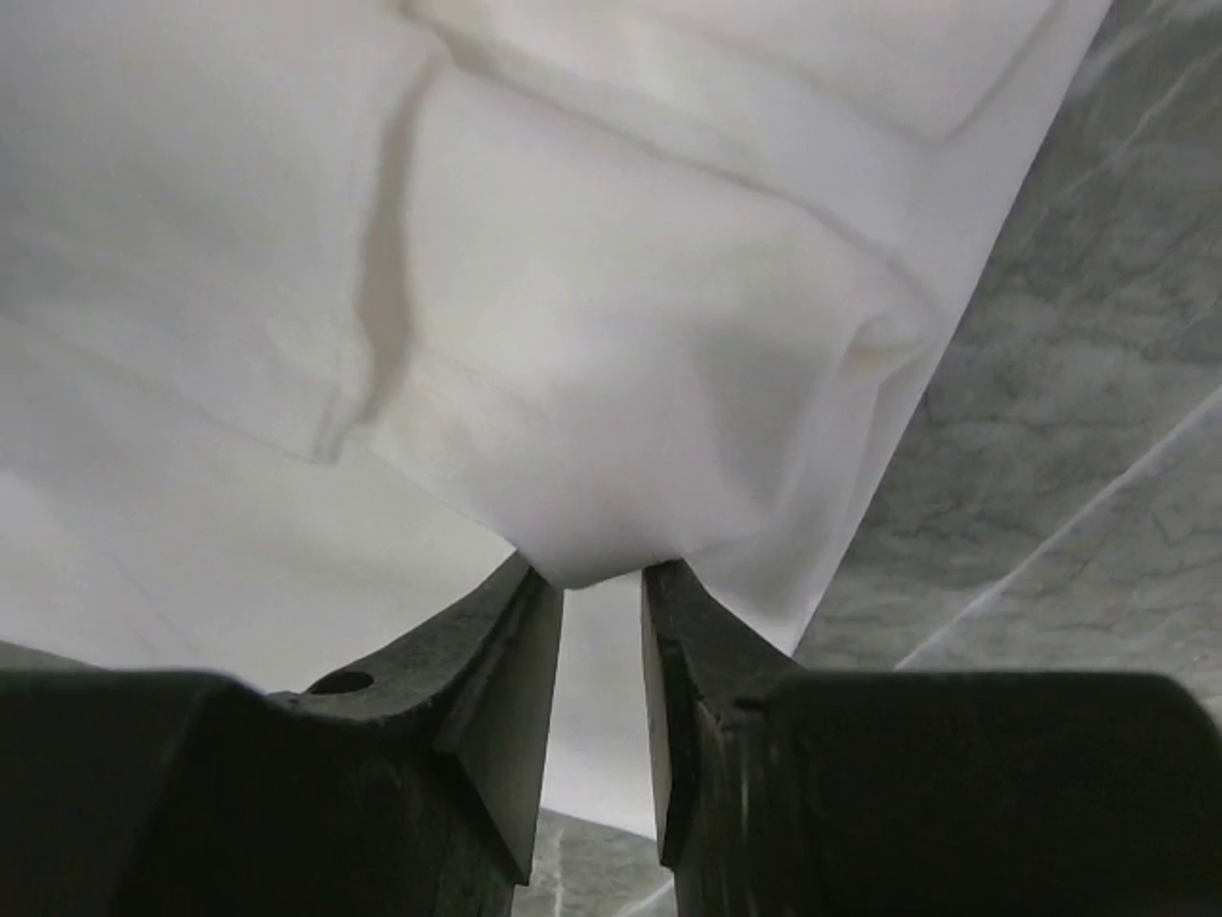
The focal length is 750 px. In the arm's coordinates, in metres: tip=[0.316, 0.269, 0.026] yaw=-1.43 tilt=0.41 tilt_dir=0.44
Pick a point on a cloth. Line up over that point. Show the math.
Cloth: pixel (384, 297)
Where the gripper would land: (599, 548)
Offset right in the image ≈ -0.036 m
Offset up in the image ≈ 0.051 m
Image right, in the arm's axes = (cos(yaw), sin(yaw)) = (cos(-1.43), sin(-1.43)) = (0.140, -0.990)
Image up, in the arm's axes = (-sin(yaw), cos(yaw)) = (0.990, 0.140)
Move = offset right × image right + offset up × image up = -0.036 × (0.140, -0.990) + 0.051 × (0.990, 0.140) = (0.045, 0.043) m
Target = tip + move = (0.316, 0.269) + (0.045, 0.043) = (0.361, 0.312) m
Distance to move = √(0.045² + 0.043²) = 0.062 m
Lined up already (within 0.02 m)? 0.062 ≥ 0.02, so no
